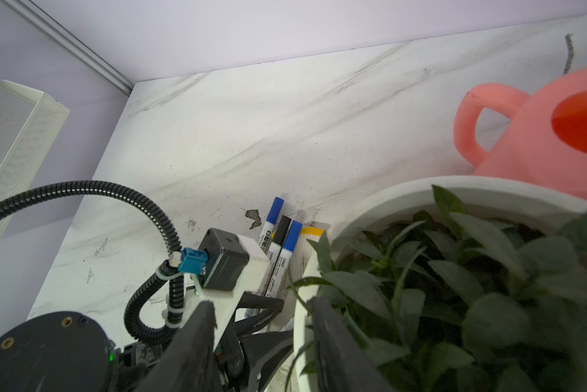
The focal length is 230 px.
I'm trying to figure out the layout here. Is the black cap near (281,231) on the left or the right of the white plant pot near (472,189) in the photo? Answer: left
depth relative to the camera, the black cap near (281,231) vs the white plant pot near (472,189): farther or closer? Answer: farther
